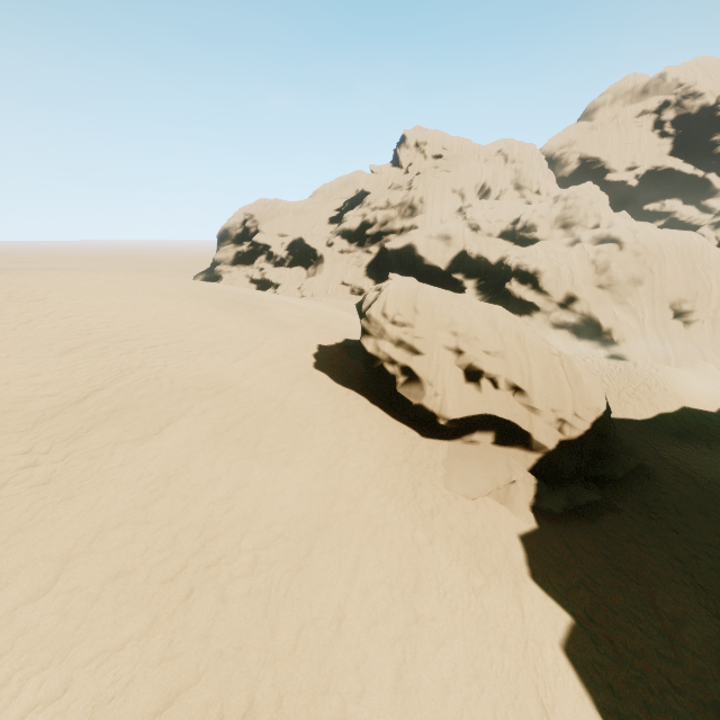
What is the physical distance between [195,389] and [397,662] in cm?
795

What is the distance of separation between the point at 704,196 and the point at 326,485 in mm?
83182

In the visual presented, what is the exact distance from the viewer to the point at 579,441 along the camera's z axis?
11.3 m

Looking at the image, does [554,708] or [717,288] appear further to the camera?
[717,288]

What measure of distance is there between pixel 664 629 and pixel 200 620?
863cm

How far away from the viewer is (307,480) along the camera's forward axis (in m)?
8.16

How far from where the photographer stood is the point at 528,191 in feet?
174

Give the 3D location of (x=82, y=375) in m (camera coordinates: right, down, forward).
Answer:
(-7.47, 0.41, 9.70)

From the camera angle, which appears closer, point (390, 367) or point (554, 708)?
point (554, 708)

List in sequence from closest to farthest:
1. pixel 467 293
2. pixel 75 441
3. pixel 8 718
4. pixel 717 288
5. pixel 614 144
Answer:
pixel 8 718 < pixel 75 441 < pixel 717 288 < pixel 467 293 < pixel 614 144

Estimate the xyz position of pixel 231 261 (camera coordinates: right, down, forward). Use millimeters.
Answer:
(-23839, -18218, 66625)

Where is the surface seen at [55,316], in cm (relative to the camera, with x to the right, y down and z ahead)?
(-1075, -153, 1272)

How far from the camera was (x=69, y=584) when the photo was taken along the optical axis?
200 inches

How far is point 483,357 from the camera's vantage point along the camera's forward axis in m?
11.7

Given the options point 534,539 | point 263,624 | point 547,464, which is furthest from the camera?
point 547,464

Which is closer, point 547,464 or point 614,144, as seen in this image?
point 547,464

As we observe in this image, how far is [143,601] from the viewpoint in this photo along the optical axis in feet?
16.9

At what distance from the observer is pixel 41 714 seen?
392 centimetres

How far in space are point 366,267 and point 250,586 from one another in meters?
48.1

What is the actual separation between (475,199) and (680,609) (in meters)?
53.9

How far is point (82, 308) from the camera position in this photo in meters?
13.9

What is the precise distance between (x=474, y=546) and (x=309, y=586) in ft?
12.5

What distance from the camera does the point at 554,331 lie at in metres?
27.5
